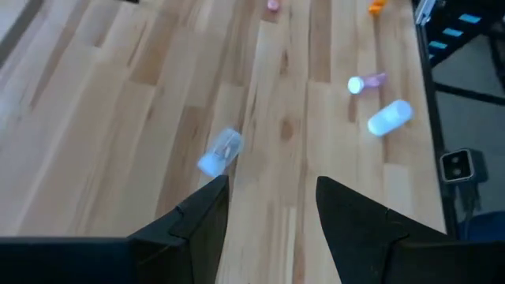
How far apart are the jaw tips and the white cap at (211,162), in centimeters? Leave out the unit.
21

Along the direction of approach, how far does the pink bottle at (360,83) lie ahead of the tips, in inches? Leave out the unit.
13

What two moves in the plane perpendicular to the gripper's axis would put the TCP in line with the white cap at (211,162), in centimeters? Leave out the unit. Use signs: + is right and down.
(-6, 7)

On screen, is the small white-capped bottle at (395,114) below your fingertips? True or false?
False.

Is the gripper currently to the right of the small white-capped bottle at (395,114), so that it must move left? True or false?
False.

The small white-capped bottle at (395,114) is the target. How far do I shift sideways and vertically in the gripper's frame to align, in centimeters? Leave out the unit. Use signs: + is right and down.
(19, 3)

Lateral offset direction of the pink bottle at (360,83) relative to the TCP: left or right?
right

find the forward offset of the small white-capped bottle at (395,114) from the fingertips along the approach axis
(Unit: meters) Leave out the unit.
0.25

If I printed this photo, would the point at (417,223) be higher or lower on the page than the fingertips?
Lower.

